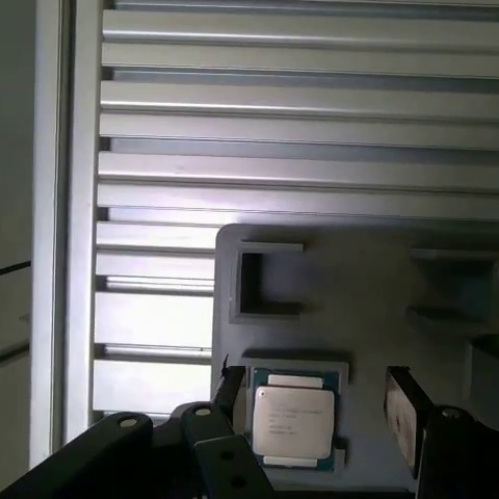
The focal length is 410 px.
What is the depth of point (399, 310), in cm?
22.6
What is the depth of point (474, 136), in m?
0.229
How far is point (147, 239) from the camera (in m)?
0.234
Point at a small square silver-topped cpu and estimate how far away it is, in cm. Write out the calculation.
Pixel: (294, 418)
Opposite edges: (253, 420), (333, 425)
Span in pixels = sqrt((333 - 253)^2 + (425 - 420)^2) = 80 px
Actual span: about 4.2 cm
Distance from the camera = focal length * actual span / span in pixels = 410 * 4.2 / 80 = 21.5 cm
